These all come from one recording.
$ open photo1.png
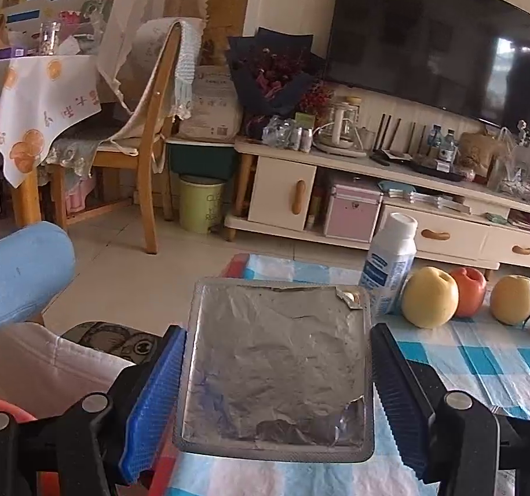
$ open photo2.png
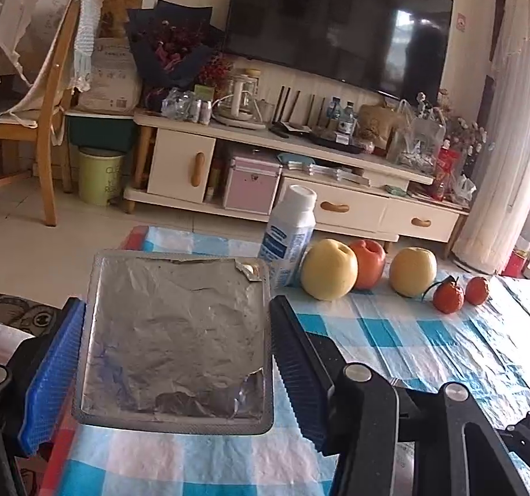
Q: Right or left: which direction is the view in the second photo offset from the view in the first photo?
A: Right.
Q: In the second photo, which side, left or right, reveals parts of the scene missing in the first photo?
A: Right.
